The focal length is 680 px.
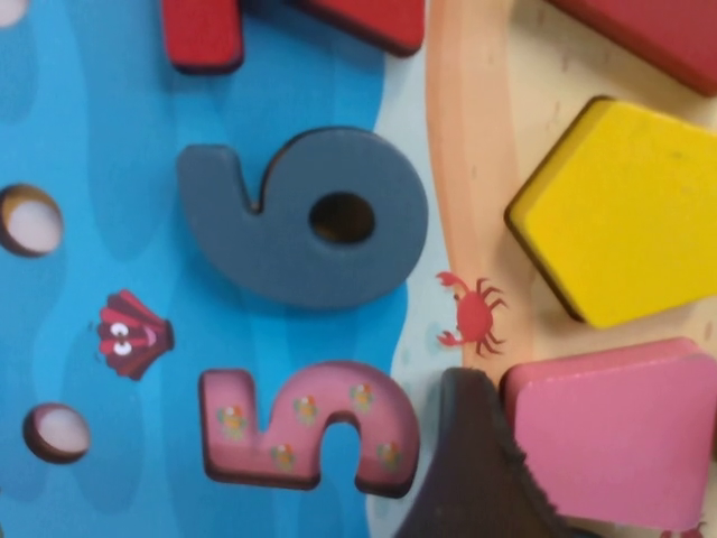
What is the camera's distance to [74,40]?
0.109 meters

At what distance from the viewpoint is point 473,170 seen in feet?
0.368

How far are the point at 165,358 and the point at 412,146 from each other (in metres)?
0.058

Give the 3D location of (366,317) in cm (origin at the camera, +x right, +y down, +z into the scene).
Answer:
(0.1, 0.7, 11.9)

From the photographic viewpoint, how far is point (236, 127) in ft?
0.363

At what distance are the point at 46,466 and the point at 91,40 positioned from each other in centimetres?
7.8

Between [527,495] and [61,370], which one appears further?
[61,370]

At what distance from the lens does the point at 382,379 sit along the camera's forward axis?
4.92 inches

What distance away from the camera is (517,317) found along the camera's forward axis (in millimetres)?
119

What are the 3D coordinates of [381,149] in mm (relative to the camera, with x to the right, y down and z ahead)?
(3, -19, 104)

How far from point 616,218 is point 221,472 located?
3.34 inches

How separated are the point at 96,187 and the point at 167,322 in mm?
26

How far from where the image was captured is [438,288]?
118 mm

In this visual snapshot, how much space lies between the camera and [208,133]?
0.364 feet

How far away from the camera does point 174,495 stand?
0.131 metres

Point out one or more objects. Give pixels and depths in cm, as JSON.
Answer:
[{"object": "yellow pentagon", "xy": [627, 214], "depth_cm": 10.7}, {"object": "board", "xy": [113, 168], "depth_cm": 11.3}]

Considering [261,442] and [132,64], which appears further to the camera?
[261,442]

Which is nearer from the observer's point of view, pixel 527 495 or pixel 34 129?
pixel 527 495
